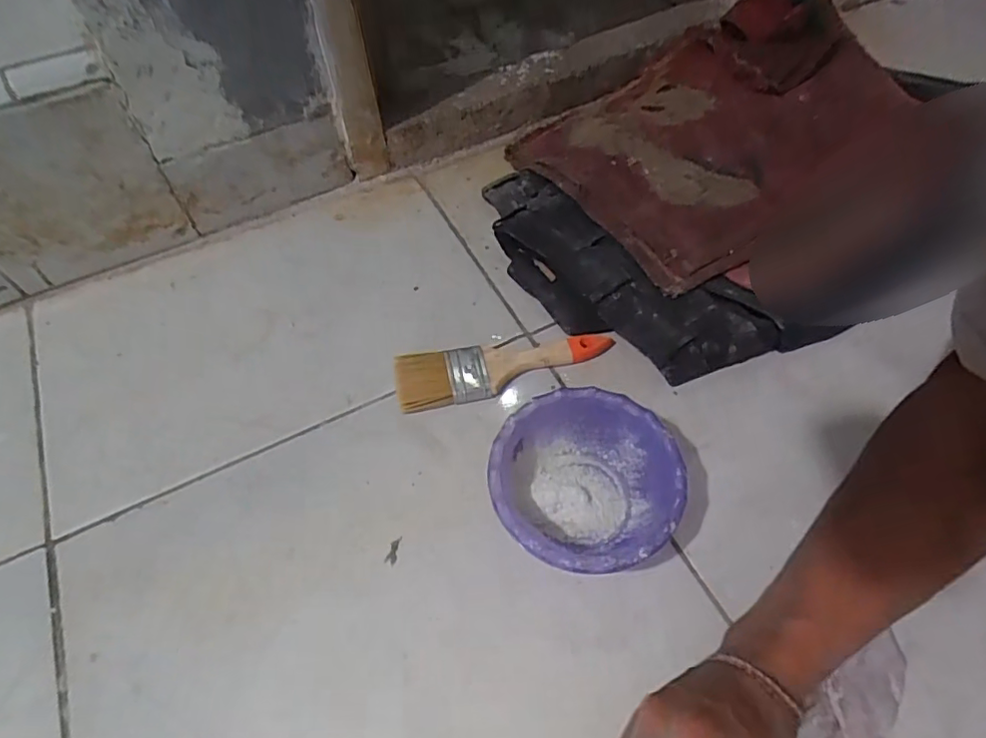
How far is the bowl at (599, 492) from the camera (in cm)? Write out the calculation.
Edge pixels: (487, 479), (687, 479)
Actual span across the line of sight ≈ 14.2 cm
Span in pixels = 687 - 487 = 200 px
Focal length ≈ 590 px
Distance from the camera = focal length * actual span / span in pixels = 590 * 14.2 / 200 = 41.9 cm
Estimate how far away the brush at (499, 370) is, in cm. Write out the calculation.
Edge pixels: (394, 374), (614, 343)
Actual span across the line of sight ≈ 18.8 cm
Span in pixels = sqrt((614 - 394)^2 + (374 - 343)^2) = 222 px
Distance from the camera = focal length * actual span / span in pixels = 590 * 18.8 / 222 = 50.0 cm
